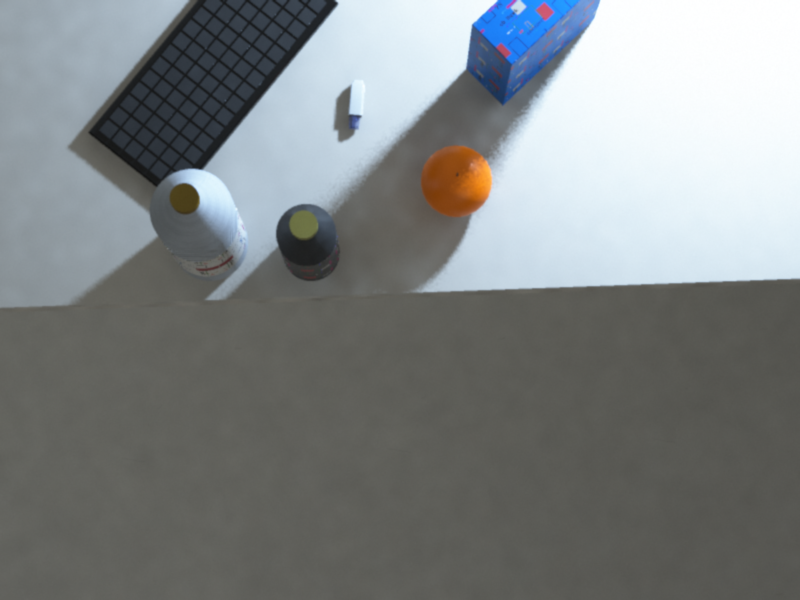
1. Which of these two is further from the camera: pixel (764, 381), the keyboard @ (205, 82)?
A. pixel (764, 381) B. the keyboard @ (205, 82)
A
2. What's the camera depth reading for the plug @ (356, 103)?
A. 4.74 meters B. 1.38 meters C. 2.56 meters
C
3. What depth would a depth sensor at the camera report for the bottle @ (199, 224)?
A. 3.25 meters B. 2.29 meters
B
4. What's the length of the vector from the plug @ (356, 103) to pixel (588, 539)?
A. 0.46 meters B. 1.00 meters
B
5. 2 meters — is pixel (578, 330) closer than that to the camera?
A. No B. Yes
A
6. is pixel (478, 189) behind pixel (588, 539) depth-wise
A. No B. Yes
A
